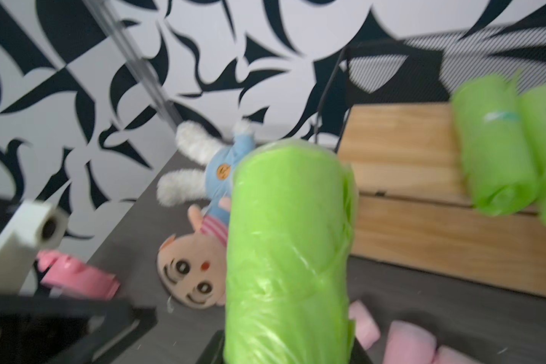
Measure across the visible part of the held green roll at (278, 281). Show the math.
True size ≈ 3.9 cm
Endpoints: (226, 279), (346, 284)
Size in the image = √((346 − 226)² + (284 − 279)²) = 120 px
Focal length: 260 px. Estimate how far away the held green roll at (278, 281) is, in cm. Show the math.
Depth = focal length × true size / size in the image = 260 × 3.9 / 120 = 8.4 cm
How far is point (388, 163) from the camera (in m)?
0.30
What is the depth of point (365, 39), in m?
0.45
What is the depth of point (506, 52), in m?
0.39
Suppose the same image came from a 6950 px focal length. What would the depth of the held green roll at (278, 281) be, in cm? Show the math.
Depth = focal length × true size / size in the image = 6950 × 3.9 / 120 = 225.9 cm
